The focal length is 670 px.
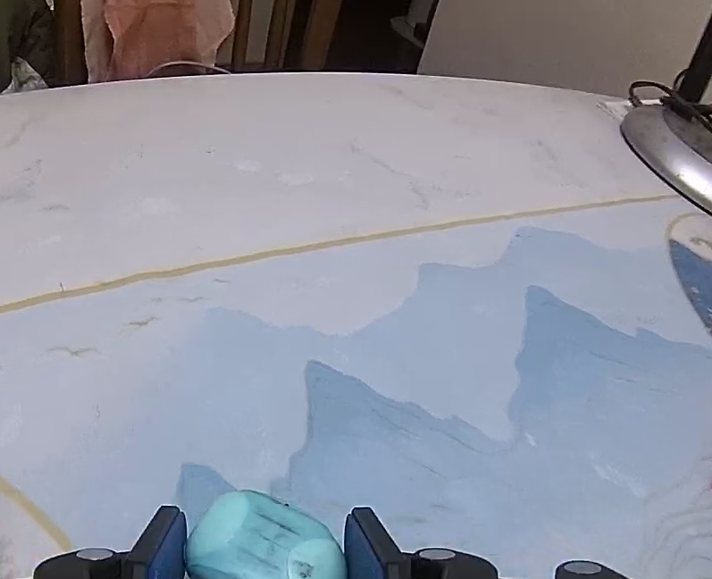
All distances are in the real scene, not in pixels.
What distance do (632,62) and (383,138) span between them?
58.8 centimetres

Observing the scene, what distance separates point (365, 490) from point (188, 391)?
0.234 feet

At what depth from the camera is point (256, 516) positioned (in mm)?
137

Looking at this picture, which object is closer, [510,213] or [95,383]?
[95,383]

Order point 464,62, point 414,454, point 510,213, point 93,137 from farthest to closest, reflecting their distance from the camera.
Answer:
point 464,62
point 510,213
point 93,137
point 414,454

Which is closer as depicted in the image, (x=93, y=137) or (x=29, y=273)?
(x=29, y=273)

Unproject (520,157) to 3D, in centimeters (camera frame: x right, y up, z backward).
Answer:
(11.5, 9.2, -45.1)

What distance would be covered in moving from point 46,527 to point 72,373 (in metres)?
0.062

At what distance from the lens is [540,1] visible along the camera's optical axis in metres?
0.917

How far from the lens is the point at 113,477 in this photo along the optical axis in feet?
0.639

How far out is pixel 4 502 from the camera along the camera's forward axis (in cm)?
17.6

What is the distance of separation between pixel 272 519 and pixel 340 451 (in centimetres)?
9.1

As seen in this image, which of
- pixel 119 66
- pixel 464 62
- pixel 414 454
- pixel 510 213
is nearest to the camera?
pixel 414 454

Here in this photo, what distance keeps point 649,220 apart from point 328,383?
31.0cm

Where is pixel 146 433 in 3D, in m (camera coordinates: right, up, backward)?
(-0.069, -0.047, -0.211)

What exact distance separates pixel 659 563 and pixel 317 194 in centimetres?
23.8

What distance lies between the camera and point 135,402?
0.219 meters

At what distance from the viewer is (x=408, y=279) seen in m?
0.311

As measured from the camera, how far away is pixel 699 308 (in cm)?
37.7

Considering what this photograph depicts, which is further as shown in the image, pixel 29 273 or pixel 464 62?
pixel 464 62

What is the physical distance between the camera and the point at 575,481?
0.246m

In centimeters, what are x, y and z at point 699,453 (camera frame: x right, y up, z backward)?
(16.4, -7.1, -27.9)

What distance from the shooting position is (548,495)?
0.779 ft
